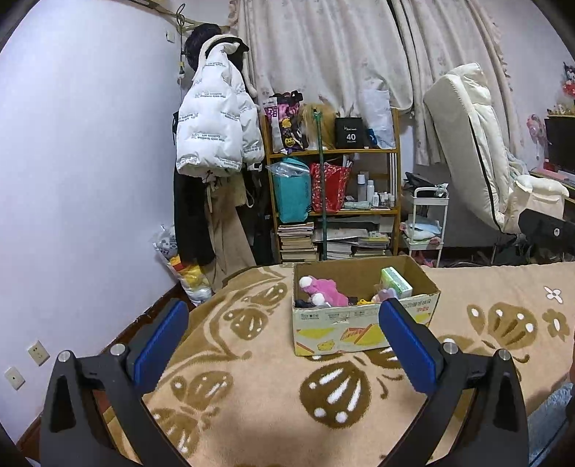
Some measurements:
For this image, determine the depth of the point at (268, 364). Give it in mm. about 337 mm
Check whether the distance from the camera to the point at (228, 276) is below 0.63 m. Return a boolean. false
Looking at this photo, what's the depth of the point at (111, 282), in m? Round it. about 0.81 m
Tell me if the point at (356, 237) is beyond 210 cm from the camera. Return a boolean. false
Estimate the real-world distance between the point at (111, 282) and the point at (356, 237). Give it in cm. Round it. about 130 cm
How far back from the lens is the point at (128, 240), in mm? about 917 mm
